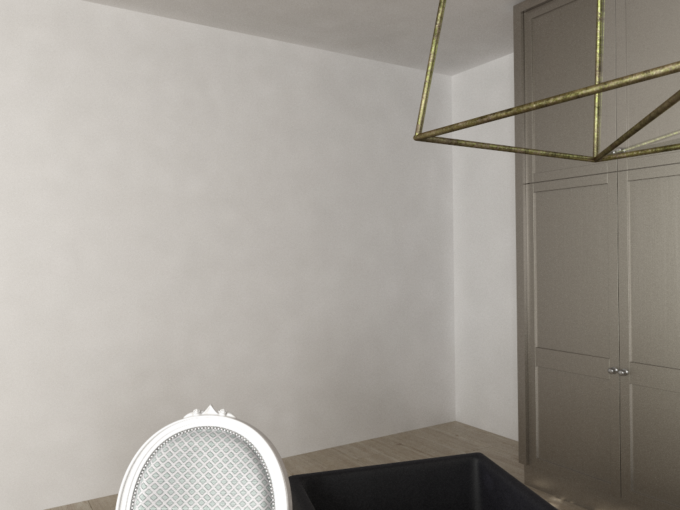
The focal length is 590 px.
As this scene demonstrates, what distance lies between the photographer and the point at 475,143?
65 centimetres

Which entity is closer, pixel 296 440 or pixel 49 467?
pixel 49 467

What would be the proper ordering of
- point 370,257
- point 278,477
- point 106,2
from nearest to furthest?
point 278,477, point 106,2, point 370,257

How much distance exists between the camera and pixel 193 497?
1183 mm

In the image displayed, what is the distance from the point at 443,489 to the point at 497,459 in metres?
1.87

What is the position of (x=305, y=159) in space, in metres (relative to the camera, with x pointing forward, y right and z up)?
(3.44, -0.20, 0.56)

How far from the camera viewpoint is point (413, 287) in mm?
3862

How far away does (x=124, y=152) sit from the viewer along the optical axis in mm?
2894

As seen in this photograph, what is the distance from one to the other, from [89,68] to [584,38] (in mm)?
2287

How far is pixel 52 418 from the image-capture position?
2716mm

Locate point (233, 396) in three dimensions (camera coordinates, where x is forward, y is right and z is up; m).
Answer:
(3.19, -0.58, -0.76)

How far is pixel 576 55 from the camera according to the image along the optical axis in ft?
8.68

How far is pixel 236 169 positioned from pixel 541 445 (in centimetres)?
210

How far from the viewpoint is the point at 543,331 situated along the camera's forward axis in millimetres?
2812

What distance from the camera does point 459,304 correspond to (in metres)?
4.01

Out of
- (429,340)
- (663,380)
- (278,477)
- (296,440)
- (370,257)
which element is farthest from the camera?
(429,340)

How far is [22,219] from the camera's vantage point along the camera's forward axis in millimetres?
2657

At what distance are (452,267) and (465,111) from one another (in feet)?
3.46

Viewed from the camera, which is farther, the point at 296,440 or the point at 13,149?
the point at 296,440

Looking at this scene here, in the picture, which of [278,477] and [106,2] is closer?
[278,477]

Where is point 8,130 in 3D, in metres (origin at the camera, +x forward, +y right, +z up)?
(2.63, -1.48, 0.56)

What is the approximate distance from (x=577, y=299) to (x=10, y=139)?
2.64m

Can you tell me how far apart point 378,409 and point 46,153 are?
2.37 m
